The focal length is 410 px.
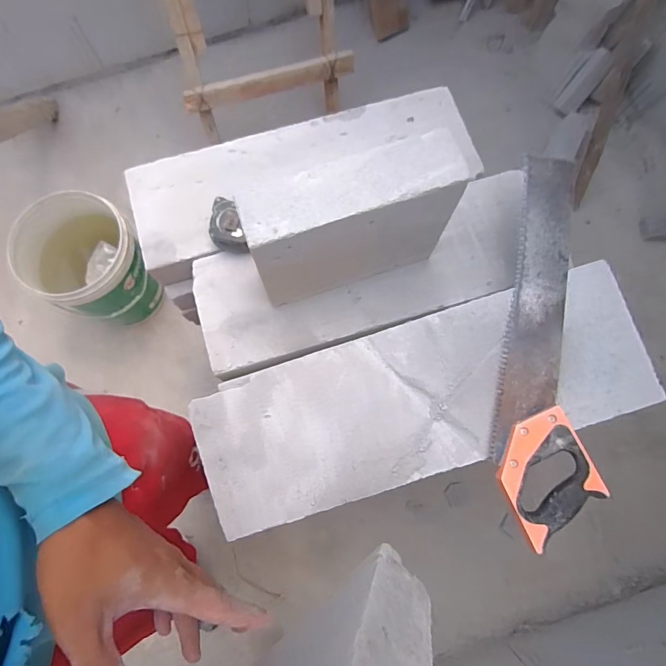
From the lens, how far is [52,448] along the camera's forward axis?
258 millimetres

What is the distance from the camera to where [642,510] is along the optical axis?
1.184 m

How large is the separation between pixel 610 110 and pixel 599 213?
339 mm

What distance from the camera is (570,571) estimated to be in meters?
1.206

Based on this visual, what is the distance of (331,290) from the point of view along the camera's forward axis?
647 millimetres

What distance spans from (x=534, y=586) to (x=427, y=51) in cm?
187.2

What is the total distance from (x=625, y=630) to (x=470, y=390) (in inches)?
37.26

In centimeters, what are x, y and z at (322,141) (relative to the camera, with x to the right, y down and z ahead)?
(-2.2, -33.7, 73.1)

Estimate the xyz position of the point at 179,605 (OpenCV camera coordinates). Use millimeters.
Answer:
(-103, 183, 259)

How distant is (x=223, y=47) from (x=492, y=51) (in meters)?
1.018

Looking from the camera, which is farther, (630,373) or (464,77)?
(464,77)

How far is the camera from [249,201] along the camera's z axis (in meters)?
0.465

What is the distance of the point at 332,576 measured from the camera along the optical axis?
1134 millimetres

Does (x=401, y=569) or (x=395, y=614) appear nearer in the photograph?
(x=395, y=614)

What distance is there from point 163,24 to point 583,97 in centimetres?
145.1

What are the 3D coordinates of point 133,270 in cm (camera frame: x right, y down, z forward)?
(-56.4, -17.5, 111.7)

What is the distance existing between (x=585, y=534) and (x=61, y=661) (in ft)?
4.409

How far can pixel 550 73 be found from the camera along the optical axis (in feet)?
4.795

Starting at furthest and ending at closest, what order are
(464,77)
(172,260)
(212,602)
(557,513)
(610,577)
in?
(464,77), (610,577), (172,260), (557,513), (212,602)

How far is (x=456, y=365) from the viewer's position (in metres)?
0.539

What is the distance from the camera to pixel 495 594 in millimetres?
1238

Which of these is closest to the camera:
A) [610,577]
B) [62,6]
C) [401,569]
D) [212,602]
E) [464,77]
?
[212,602]

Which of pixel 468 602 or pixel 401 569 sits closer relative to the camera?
pixel 401 569
